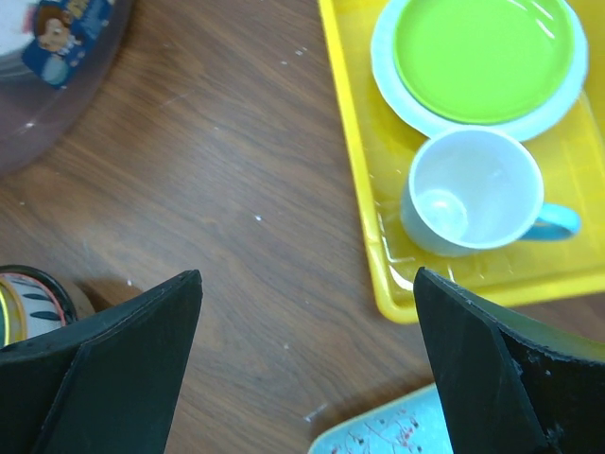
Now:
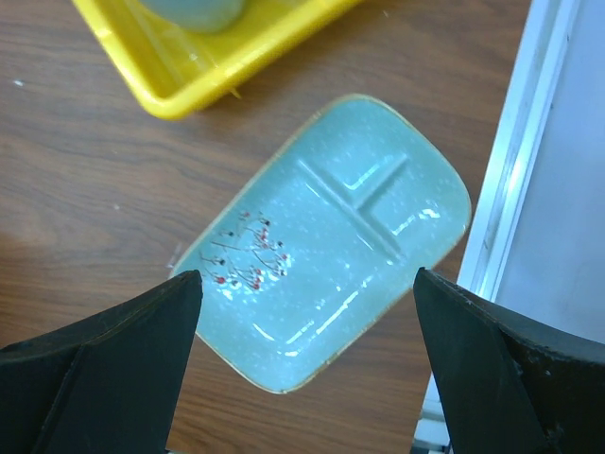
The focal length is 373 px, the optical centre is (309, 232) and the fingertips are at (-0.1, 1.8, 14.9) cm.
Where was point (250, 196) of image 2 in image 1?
[416, 399]
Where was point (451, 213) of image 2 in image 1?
out of view
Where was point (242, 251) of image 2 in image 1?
[383, 440]
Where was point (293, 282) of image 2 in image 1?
out of view
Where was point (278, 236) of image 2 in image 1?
[420, 441]
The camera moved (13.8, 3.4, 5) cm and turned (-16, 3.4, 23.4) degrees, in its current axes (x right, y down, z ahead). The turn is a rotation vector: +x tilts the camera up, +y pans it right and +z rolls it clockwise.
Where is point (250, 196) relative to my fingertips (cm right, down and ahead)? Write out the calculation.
Match in image 1: (416, 399)
Lens distortion: small
With the camera's turn undone = (416, 399) rotated by (16, -3.4, -23.4) degrees = (420, 240)
Parallax in x = 420 - 250 = 170 px
Pixels from centre = 420 - 309 = 111 px
Depth = (focal length * move right - pixels from centre * move ahead) / parallax = (373 * 13.8 - 111 * 5) / 170 = (5147.4 - 555) / 170 = 4592.4 / 170 = 27.0 cm
Right of the camera = (x - centre x) * depth / focal length = (250 - 309) * 27.0 / 373 = -4.3 cm
Down from the camera = (y - centre y) * depth / focal length = (196 - 232) * 27.0 / 373 = -2.6 cm
Offset = (right, down, depth) - fingertips = (-4.3, -2.6, 27.0) - (-0.1, 1.8, 14.9) = (-4.2, -4.4, 12.1) cm
Between the fingers? no
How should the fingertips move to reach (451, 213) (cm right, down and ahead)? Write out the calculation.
Match in image 1: out of view, so can't triangulate
Estimated depth ≈ 26.7 cm
Right of the camera = (x - centre x) * depth / focal length = (451 - 309) * 26.7 / 373 = 10.2 cm
Down from the camera = (y - centre y) * depth / focal length = (213 - 232) * 26.7 / 373 = -1.4 cm
Offset = (right, down, depth) - fingertips = (10.2, -1.4, 26.7) - (-0.1, 1.8, 14.9) = (10.3, -3.2, 11.8) cm
Between the fingers? no
